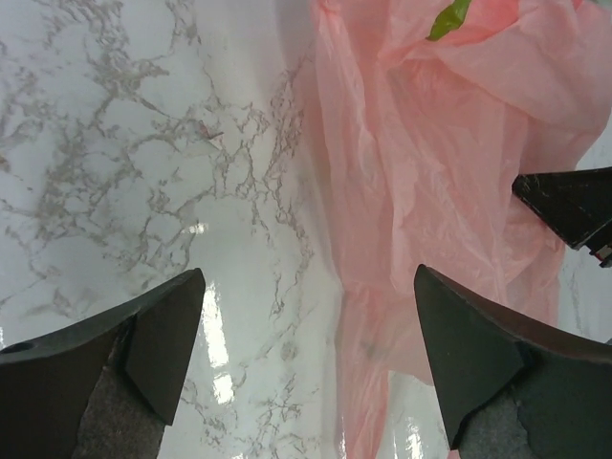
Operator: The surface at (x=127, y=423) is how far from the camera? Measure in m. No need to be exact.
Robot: approximately 0.09 metres
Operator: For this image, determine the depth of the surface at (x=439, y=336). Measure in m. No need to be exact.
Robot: approximately 0.12 metres
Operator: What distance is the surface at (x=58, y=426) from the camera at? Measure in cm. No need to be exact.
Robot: approximately 7 centimetres
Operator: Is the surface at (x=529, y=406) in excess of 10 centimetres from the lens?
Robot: nope
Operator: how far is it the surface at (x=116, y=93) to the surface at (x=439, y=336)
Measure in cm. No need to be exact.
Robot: approximately 18 centimetres
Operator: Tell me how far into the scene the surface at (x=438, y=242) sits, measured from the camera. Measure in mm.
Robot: approximately 231 millimetres
